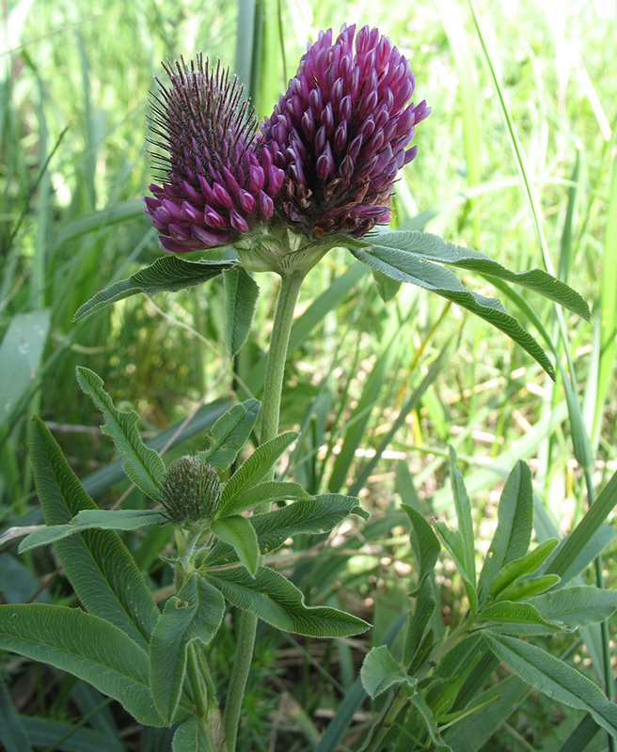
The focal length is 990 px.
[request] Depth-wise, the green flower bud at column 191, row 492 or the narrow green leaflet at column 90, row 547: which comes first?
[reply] green flower bud
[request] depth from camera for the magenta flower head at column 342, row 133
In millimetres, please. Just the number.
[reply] 227
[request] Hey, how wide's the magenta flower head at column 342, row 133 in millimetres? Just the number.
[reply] 35
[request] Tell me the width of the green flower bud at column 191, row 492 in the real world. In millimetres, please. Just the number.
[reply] 16
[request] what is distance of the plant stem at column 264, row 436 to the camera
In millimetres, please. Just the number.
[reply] 241
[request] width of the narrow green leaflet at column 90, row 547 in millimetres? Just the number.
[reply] 16
